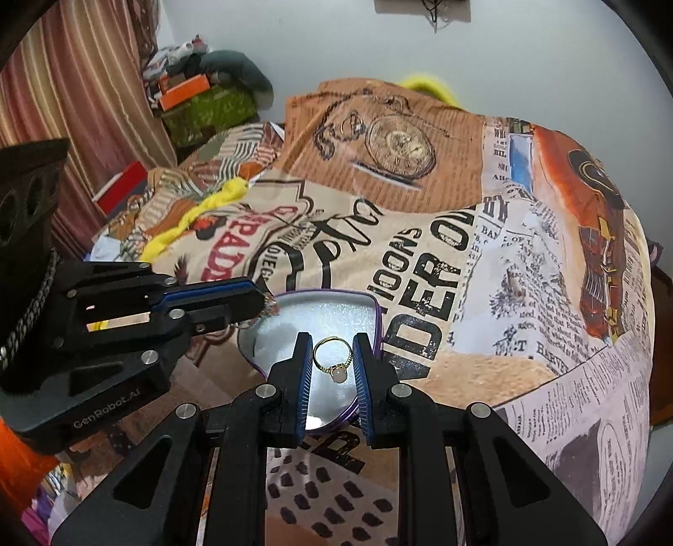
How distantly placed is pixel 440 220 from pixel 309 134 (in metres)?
0.29

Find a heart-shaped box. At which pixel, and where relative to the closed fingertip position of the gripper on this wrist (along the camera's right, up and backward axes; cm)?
(374, 319), offset (2.9, 0.9, -3.5)

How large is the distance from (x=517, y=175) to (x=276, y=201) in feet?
1.46

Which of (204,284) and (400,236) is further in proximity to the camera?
(400,236)

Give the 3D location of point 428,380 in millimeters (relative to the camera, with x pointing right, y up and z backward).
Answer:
(69, -70, -158)

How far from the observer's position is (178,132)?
1222mm

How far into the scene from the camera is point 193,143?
126.4cm

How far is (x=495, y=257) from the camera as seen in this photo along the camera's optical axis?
20.7 centimetres

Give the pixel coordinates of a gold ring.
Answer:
(331, 362)

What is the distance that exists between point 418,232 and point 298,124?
1.145 ft

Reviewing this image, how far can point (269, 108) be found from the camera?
4.464 feet

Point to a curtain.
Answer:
(76, 105)

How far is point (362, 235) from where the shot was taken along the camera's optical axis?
28.8cm

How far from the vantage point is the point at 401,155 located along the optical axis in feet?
1.28

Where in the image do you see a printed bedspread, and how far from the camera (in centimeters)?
(484,252), 21.6 centimeters

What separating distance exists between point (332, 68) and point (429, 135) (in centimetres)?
100.7

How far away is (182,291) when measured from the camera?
120 mm

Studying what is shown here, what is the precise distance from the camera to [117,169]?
1.15m

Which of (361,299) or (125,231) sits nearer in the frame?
(361,299)

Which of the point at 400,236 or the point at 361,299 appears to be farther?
the point at 400,236

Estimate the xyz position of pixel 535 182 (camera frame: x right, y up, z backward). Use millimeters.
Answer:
(384, 177, -343)
